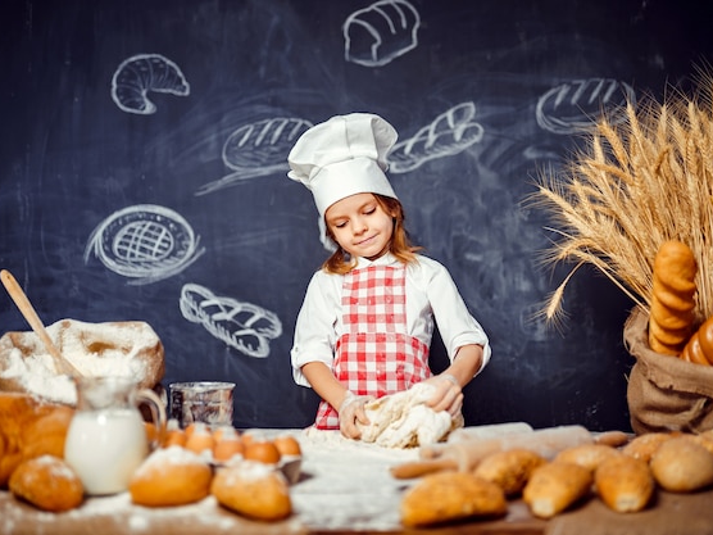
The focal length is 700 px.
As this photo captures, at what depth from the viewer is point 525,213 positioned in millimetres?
2492

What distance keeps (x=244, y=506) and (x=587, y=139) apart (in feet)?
6.10

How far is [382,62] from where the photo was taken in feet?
8.21

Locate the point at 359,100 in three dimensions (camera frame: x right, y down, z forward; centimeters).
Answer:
(1, -59, 250)

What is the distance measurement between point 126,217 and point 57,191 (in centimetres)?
26

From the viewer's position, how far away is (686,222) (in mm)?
1651

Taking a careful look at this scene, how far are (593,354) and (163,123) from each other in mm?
1719

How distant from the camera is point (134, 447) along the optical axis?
3.62ft

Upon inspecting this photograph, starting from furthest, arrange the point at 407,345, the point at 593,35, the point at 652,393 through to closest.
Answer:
1. the point at 593,35
2. the point at 407,345
3. the point at 652,393

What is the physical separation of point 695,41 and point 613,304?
968 millimetres

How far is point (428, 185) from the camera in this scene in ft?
8.16

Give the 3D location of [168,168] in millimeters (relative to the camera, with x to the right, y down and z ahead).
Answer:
(-667, -351, 2499)

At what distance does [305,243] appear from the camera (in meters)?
2.50

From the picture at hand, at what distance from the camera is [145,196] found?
2492mm

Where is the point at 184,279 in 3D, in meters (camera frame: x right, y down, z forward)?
(-0.61, 0.04, 2.49)

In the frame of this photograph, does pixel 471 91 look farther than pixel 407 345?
Yes

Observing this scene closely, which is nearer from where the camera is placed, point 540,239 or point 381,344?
point 381,344

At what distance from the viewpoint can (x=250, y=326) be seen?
2.49 metres

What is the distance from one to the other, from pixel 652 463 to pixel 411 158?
1.56 meters

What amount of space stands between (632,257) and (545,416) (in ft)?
3.05

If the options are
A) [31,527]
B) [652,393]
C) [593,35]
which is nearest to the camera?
[31,527]

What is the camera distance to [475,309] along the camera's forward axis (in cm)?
247

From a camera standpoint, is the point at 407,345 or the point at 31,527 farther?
the point at 407,345
